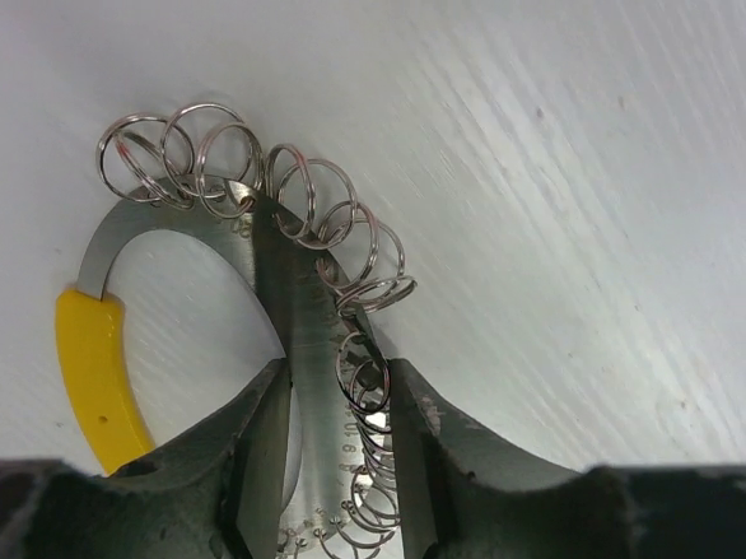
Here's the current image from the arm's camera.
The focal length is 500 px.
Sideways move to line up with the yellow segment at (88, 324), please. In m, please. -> Approximately 0.070 m left.
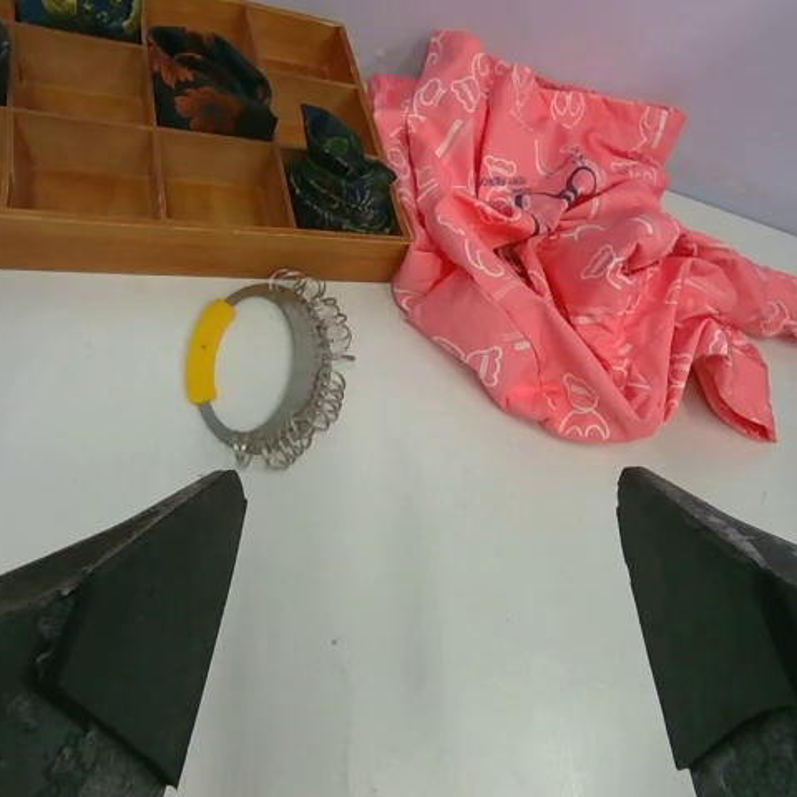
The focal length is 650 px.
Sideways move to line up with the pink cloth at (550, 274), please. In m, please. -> Approximately 0.101 m right.
